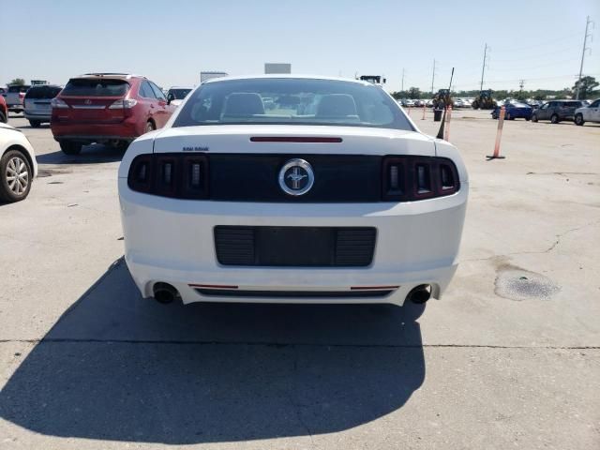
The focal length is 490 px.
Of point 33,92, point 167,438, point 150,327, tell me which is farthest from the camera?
point 33,92

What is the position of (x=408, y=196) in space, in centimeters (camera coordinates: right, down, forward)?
(57, -15, 259)

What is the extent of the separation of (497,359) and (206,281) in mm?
1811

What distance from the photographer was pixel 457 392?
2621 mm

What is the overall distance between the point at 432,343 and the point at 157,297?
174cm

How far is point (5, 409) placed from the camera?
2406 mm

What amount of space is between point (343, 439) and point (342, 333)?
1047mm

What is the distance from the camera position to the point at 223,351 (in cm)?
300

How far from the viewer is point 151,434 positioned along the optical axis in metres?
2.25

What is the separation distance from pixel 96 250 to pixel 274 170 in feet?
9.51

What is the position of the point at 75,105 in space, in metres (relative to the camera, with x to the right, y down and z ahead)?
(-4.68, -2.49, 10.17)

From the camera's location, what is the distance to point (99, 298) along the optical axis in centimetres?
367

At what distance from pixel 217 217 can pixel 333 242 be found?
611mm

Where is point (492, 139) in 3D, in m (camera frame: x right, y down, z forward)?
(7.29, -3.25, 18.47)

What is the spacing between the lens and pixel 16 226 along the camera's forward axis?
5.47m

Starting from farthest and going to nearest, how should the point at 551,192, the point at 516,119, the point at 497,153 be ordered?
the point at 516,119 → the point at 497,153 → the point at 551,192

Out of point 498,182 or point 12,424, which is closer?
point 12,424

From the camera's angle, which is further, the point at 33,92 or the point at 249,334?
the point at 33,92

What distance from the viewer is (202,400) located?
2.51 metres

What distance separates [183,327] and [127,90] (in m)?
8.43

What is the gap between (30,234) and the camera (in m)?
5.18

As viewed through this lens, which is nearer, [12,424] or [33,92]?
[12,424]

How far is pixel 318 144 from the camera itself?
253cm
